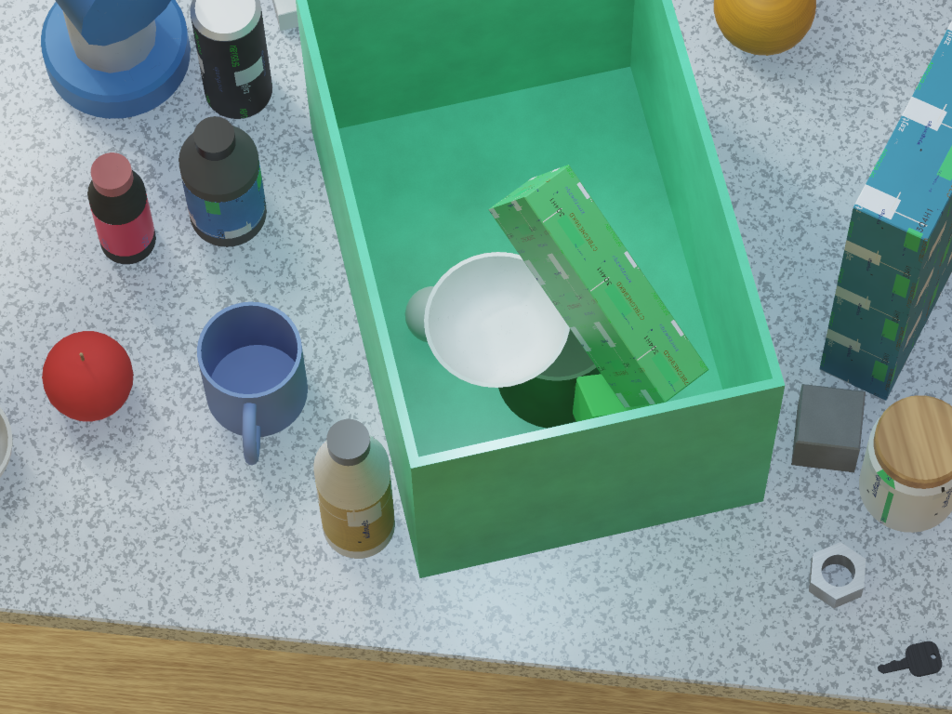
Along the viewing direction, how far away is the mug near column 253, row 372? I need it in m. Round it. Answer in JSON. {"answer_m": 2.5}
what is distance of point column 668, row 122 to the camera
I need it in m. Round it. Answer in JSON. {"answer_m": 2.5}
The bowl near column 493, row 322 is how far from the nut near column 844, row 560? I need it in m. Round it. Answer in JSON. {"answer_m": 0.3}
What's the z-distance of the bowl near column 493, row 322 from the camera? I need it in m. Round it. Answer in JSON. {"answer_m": 2.4}
